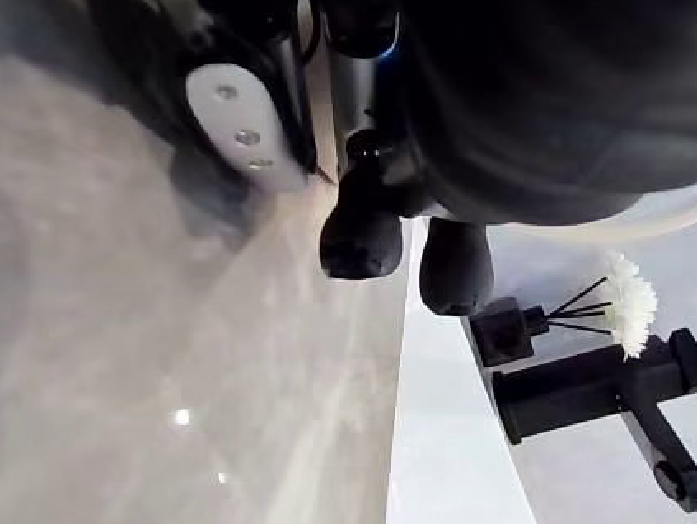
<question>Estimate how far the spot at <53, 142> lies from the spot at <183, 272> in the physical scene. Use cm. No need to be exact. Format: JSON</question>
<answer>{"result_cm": 3}</answer>
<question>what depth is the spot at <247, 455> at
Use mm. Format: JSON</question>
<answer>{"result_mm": 119}</answer>
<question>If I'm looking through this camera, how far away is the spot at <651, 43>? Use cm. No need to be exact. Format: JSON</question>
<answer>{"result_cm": 4}</answer>
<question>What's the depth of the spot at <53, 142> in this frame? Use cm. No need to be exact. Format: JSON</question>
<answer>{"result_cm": 8}</answer>
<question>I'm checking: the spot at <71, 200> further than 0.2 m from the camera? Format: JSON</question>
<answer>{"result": false}</answer>
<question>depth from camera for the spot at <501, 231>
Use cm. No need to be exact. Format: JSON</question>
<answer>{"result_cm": 42}</answer>
